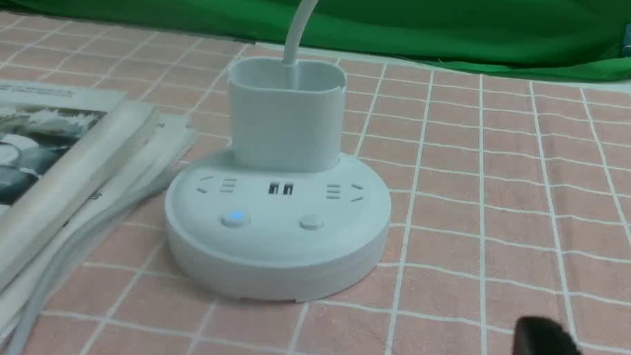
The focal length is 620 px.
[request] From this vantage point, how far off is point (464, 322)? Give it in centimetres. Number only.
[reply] 33.3
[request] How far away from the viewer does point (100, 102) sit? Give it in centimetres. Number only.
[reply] 45.8
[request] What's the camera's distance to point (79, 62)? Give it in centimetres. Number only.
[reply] 61.2
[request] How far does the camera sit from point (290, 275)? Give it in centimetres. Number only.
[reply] 33.1
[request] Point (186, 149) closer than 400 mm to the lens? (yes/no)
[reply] No
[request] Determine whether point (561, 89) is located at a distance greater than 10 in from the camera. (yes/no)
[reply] Yes
